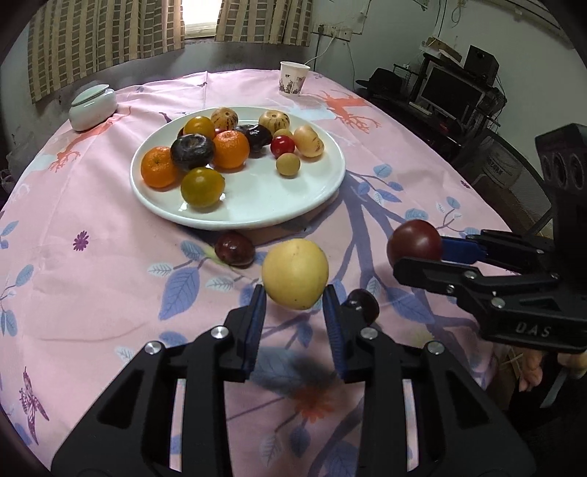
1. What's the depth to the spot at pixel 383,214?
roughly 10 in
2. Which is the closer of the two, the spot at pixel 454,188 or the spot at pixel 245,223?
the spot at pixel 245,223
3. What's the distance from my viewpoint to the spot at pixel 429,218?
roughly 10 in
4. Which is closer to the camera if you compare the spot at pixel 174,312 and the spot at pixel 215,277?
the spot at pixel 174,312
